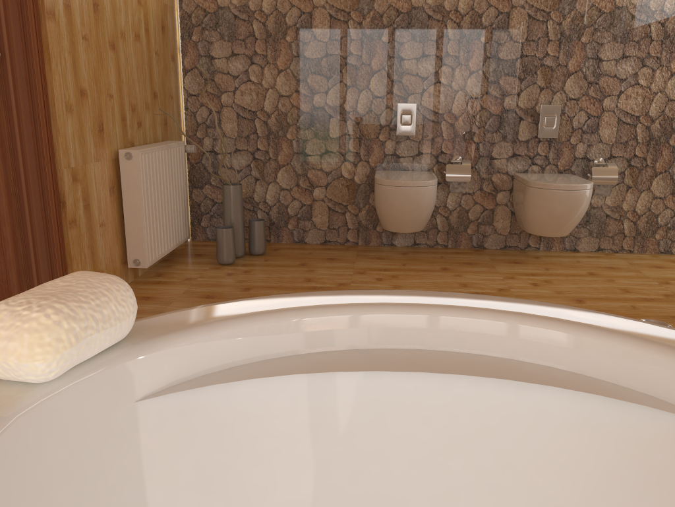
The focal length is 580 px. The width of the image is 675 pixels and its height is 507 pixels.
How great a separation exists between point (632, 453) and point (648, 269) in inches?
125

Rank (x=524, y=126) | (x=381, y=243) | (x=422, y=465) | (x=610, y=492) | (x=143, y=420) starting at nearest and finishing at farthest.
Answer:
(x=143, y=420) → (x=610, y=492) → (x=422, y=465) → (x=524, y=126) → (x=381, y=243)

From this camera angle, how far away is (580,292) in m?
3.02

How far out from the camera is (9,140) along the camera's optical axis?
2288 mm

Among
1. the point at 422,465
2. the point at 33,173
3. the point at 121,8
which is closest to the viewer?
the point at 422,465

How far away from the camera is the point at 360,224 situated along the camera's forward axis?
3.89 meters

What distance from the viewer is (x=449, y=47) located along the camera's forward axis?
3569 millimetres

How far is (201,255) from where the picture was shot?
366cm

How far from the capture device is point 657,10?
11.2ft

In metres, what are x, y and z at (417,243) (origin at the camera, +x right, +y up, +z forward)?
(0.53, 0.07, 3.89)

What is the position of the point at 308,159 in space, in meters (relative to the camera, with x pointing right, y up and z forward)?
(-0.19, 0.61, 3.81)

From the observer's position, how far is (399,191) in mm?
3307

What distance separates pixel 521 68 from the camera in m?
3.57

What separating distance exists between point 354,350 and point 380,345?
0.11 feet

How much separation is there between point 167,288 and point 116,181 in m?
0.59

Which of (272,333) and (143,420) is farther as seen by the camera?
(272,333)

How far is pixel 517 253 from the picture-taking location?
3.78 meters

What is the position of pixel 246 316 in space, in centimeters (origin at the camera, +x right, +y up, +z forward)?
(-11, -8, 70)

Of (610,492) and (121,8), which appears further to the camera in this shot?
(121,8)

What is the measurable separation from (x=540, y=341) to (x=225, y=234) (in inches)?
112

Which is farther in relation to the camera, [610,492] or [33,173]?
[33,173]

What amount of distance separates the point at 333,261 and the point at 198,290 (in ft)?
2.94

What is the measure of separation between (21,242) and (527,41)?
9.71ft
